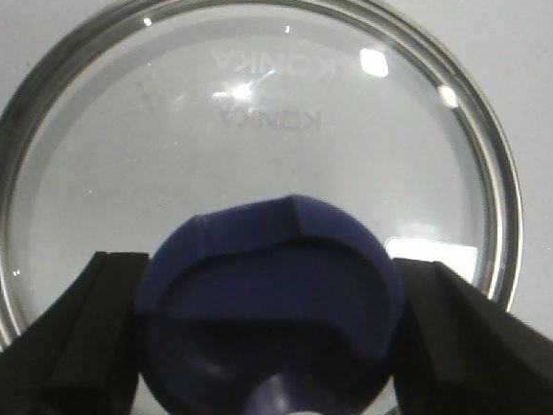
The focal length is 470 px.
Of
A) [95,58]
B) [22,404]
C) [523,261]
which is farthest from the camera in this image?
[523,261]

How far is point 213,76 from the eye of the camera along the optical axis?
14.8cm

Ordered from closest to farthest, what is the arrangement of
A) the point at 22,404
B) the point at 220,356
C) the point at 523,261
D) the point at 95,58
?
the point at 22,404, the point at 220,356, the point at 95,58, the point at 523,261

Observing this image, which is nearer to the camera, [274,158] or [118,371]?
[118,371]

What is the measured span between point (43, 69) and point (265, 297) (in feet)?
0.35

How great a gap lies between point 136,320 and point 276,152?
8.3 centimetres

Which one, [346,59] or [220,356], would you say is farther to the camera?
[346,59]

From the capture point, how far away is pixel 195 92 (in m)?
0.15

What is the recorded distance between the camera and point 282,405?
0.09 metres

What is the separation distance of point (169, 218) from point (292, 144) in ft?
0.16

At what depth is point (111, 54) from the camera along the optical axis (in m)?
0.14

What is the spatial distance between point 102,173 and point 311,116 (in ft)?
0.23

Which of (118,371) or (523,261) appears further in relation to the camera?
(523,261)

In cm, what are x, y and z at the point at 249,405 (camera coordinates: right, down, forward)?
(-0.5, 3.6, 8.9)

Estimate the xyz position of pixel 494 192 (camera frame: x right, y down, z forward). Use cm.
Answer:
(7.2, -0.5, 15.9)

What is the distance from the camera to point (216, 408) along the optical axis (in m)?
0.09

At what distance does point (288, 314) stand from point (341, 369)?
15mm

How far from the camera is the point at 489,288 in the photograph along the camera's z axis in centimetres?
16.6

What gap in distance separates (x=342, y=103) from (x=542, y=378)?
0.337 feet

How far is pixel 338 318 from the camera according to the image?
89mm

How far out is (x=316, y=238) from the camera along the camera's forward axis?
84 millimetres

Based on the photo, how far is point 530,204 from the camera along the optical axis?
0.538 feet

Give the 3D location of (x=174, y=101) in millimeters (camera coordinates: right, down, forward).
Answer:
(-33, -34, 149)
